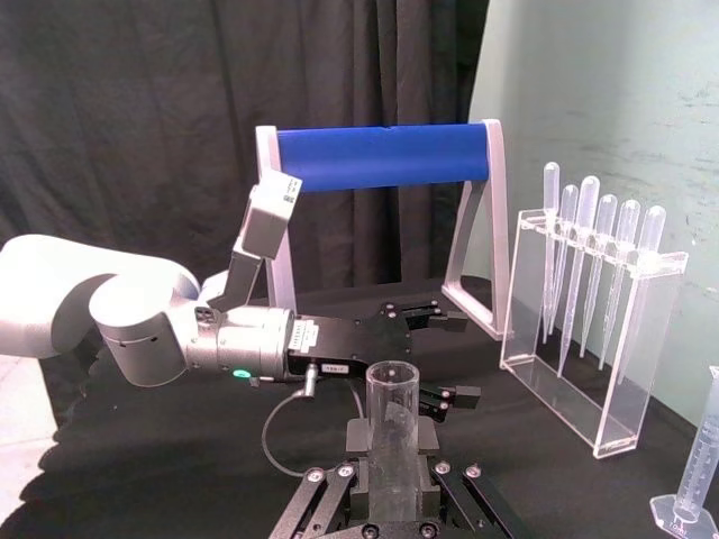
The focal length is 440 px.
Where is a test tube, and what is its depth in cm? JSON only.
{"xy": [400, 482], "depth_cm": 14.6}
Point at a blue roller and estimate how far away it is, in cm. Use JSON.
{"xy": [338, 157], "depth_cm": 50.1}
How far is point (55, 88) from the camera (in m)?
1.09
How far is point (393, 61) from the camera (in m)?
0.89
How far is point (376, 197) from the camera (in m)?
1.00
